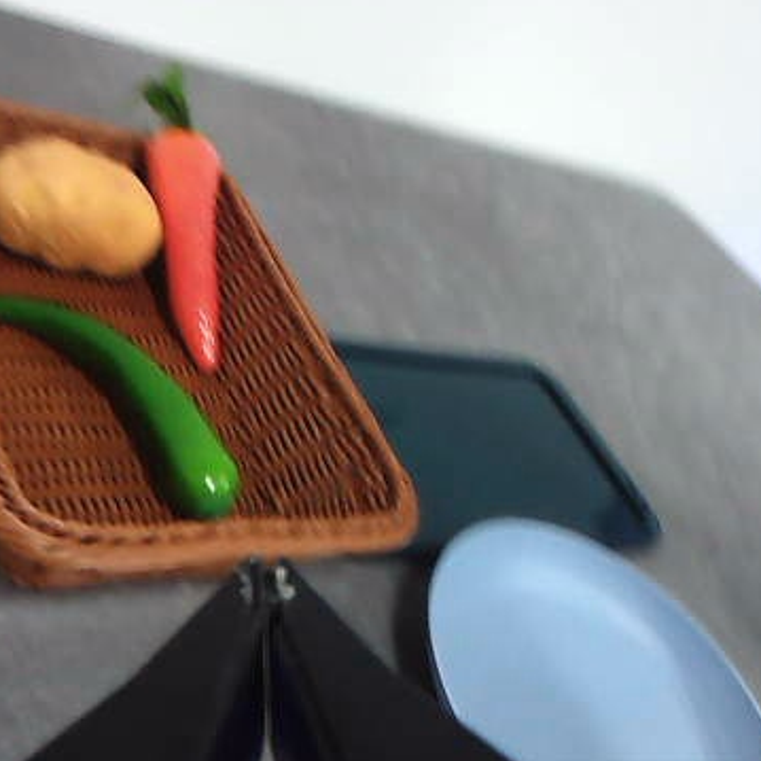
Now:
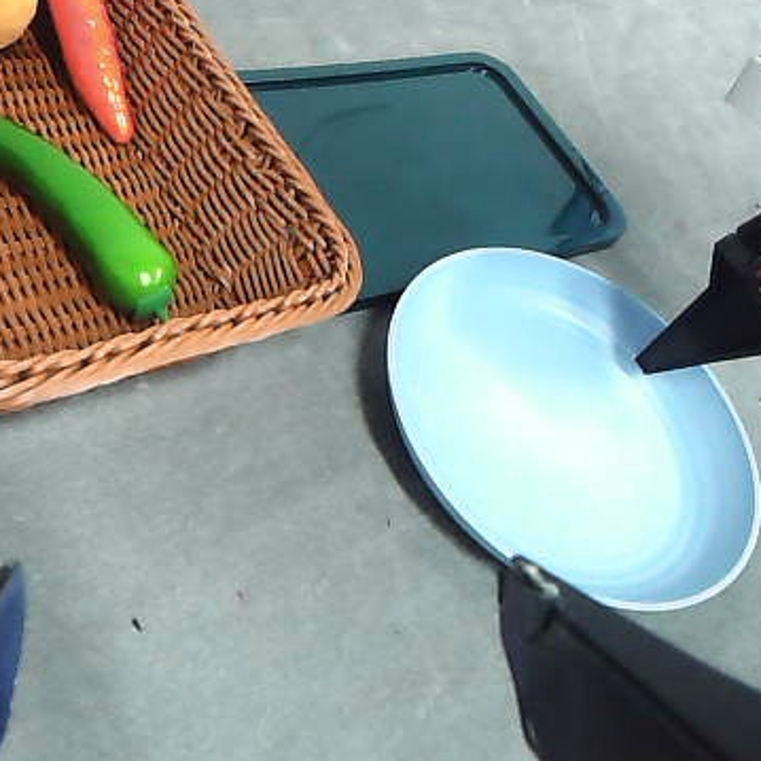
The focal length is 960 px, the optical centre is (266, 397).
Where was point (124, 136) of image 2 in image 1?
[208, 365]
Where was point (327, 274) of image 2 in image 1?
[383, 507]
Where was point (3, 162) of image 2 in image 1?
[99, 365]
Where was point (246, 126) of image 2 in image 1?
[324, 370]
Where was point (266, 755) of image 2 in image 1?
out of view
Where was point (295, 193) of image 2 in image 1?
[361, 434]
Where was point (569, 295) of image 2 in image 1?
[608, 589]
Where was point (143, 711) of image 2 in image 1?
out of view
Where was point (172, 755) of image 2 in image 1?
out of view
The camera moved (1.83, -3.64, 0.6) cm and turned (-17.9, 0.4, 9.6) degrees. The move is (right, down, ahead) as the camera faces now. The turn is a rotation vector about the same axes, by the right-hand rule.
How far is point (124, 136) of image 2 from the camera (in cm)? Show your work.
In image 1: (208, 365)
Lens distortion: small
Without the rotation = (208, 365) rotated by (17.9, -0.4, -9.6) degrees = (166, 64)
Shift in y = 64 - 136 = -72 px
Pixels from centre = 64 - 397 = -333 px
Depth = (focal length · move down - pixels from centre · move ahead) / shift = (960 · (-3.64) - (-333) · 0.6) / (-72) = (-3494.4 - (-199.8)) / (-72) = -3294.6 / (-72) = 45.8 cm
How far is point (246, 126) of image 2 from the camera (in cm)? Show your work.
In image 1: (324, 370)
Lens distortion: small
Without the rotation = (324, 370) rotated by (17.9, -0.4, -9.6) degrees = (289, 49)
Shift in y = 49 - 126 = -77 px
Pixels from centre = 49 - 397 = -348 px
Depth = (focal length · move down - pixels from centre · move ahead) / shift = (960 · (-3.64) - (-348) · 0.6) / (-77) = (-3494.4 - (-208.8)) / (-77) = -3285.6 / (-77) = 42.7 cm
